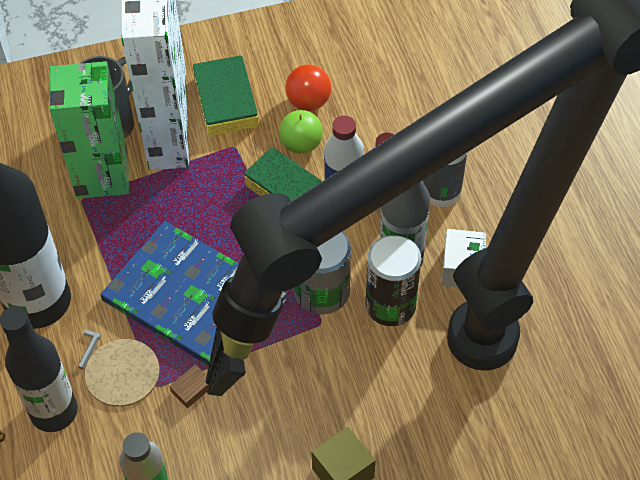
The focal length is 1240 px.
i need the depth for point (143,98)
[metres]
Close to 1.62 m.

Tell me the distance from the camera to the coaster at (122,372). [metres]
Around 1.57 m.

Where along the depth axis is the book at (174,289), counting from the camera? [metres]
1.62 m.

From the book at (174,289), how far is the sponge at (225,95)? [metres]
Best guess: 0.32 m.

